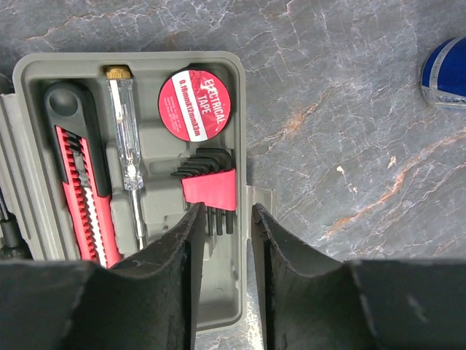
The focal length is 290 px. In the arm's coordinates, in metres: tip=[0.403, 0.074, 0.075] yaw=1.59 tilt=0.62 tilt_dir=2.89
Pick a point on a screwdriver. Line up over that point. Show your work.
Screwdriver: at (119, 78)
Where the gripper would land: (216, 185)
Offset right in the picture ≈ -0.054 m
Offset up in the picture ≈ 0.067 m
Picture right, in the arm's axes = (cos(yaw), sin(yaw)) = (cos(1.59), sin(1.59)) = (-0.019, 1.000)
Picture up, in the arm's axes = (-sin(yaw), cos(yaw)) = (-1.000, -0.019)
Move = offset right × picture right + offset up × picture up = -0.054 × (-0.019, 1.000) + 0.067 × (-1.000, -0.019) = (-0.066, -0.055) m
New position = tip + move = (0.403, 0.074) + (-0.066, -0.055) = (0.337, 0.019) m
Length of the move = √((-0.066)² + (-0.055)²) = 0.086 m
Lined up already (within 0.02 m)? 0.086 ≥ 0.02, so no
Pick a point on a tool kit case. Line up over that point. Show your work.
Tool kit case: at (36, 174)
Where the gripper would land: (216, 185)
Offset right in the picture ≈ -0.104 m
Offset up in the picture ≈ 0.015 m
Picture right, in the arm's axes = (cos(yaw), sin(yaw)) = (cos(1.59), sin(1.59)) = (-0.019, 1.000)
Picture up, in the arm's axes = (-sin(yaw), cos(yaw)) = (-1.000, -0.019)
Move = offset right × picture right + offset up × picture up = -0.104 × (-0.019, 1.000) + 0.015 × (-1.000, -0.019) = (-0.013, -0.104) m
New position = tip + move = (0.403, 0.074) + (-0.013, -0.104) = (0.390, -0.030) m
Length of the move = √((-0.013)² + (-0.104)²) = 0.105 m
Lined up already (within 0.02 m)? 0.105 ≥ 0.02, so no
